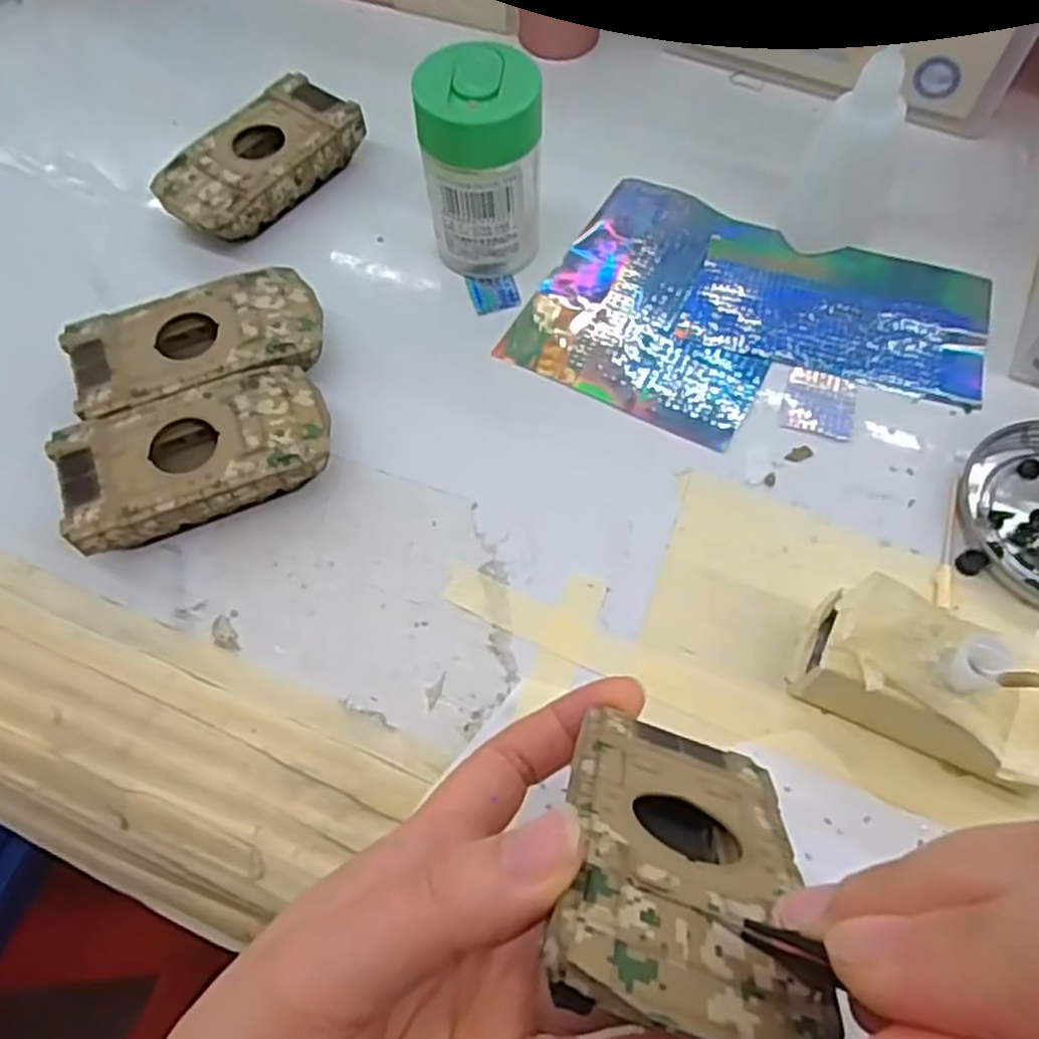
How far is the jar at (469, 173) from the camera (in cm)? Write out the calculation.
Opposite edges: (477, 40), (477, 278)
Real span ~ 10.0 cm
Span in pixels = 278 - 40 = 238 px
Focal length ~ 810 px
Distance from the camera = focal length * real span / span in pixels = 810 * 10.0 / 238 = 34.0 cm
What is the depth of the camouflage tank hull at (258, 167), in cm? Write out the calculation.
Opposite edges: (187, 226), (353, 101)
Real span ~ 9.9 cm
Span in pixels = sqrt((353 - 187)**2 + (226 - 101)**2) = 208 px
Distance from the camera = focal length * real span / span in pixels = 810 * 9.9 / 208 = 38.6 cm
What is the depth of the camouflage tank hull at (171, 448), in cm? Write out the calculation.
Opposite edges: (61, 499), (329, 416)
Real span ~ 10.7 cm
Span in pixels = sqrt((329 - 61)**2 + (499 - 416)**2) = 281 px
Distance from the camera = focal length * real span / span in pixels = 810 * 10.7 / 281 = 30.8 cm
